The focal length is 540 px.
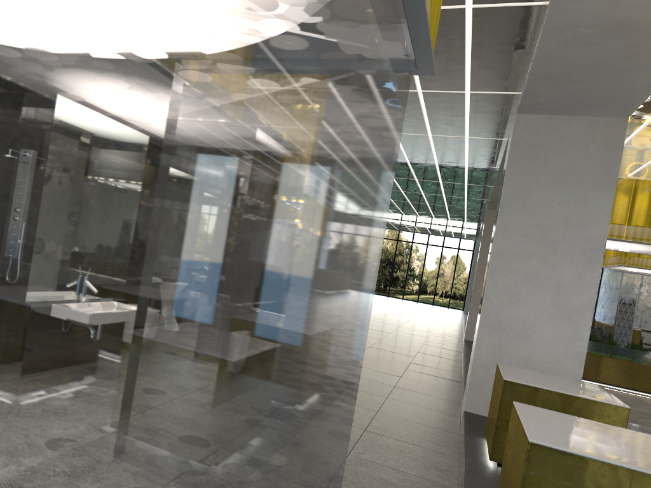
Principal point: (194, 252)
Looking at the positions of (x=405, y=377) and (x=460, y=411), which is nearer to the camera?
(x=460, y=411)

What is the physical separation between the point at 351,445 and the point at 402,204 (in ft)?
81.5

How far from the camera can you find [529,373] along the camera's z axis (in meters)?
7.57

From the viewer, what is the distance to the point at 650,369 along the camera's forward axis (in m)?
15.0

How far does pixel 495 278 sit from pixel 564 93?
320 centimetres

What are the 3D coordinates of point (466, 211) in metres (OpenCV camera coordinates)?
(14.23, -2.11, 28.30)

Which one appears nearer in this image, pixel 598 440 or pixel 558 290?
pixel 598 440

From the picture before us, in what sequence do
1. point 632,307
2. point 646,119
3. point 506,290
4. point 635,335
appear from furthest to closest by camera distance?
point 635,335 > point 632,307 > point 646,119 > point 506,290

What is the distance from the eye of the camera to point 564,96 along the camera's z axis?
841 centimetres

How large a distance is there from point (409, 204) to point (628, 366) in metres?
14.8

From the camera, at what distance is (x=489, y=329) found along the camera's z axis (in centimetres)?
961

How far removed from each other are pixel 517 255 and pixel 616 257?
20.2 m

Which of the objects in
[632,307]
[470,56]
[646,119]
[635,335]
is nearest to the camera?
[470,56]

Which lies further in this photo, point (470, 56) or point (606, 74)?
point (470, 56)

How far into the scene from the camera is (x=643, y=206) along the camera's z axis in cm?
1499

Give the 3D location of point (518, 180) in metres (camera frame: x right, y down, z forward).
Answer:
(5.71, -1.26, 9.52)

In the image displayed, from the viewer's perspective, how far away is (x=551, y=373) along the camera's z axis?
9.17 metres

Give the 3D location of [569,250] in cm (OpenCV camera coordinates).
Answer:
(634, -4, 914)

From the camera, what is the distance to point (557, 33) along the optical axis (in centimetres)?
644

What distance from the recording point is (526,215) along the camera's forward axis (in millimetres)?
9443

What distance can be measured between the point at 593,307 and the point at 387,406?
376 centimetres

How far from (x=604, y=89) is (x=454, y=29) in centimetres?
233

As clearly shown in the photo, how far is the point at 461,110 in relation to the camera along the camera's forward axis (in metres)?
11.6
